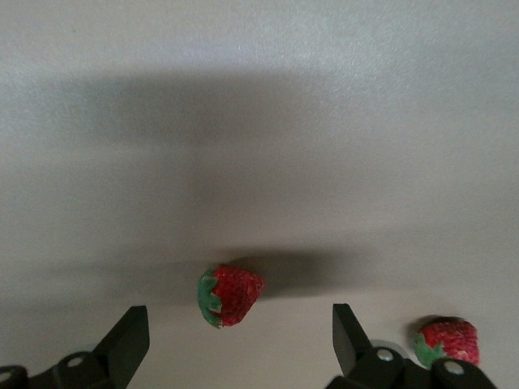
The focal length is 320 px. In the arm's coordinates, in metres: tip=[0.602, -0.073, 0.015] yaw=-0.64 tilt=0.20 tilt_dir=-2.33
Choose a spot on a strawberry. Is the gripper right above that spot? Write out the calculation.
Strawberry: at (229, 289)
Spot straight below the gripper: (241, 307)
Offset right in the image: about -0.007 m
Offset up in the image: about 0.009 m
Image right, in the arm's axes = (cos(yaw), sin(yaw)) = (cos(-0.64), sin(-0.64)) = (0.802, -0.597)
Image up, in the arm's axes = (-sin(yaw), cos(yaw)) = (0.597, 0.802)
Move = offset right * image right + offset up * image up = -0.007 * (0.802, -0.597) + 0.009 * (0.597, 0.802) = (0.000, 0.011) m
New position = tip + move = (0.602, -0.073) + (0.000, 0.011) = (0.602, -0.062) m
Distance to move = sqrt(0.000^2 + 0.011^2) = 0.011 m
Lined up (within 0.02 m)? 0.011 < 0.02, so yes
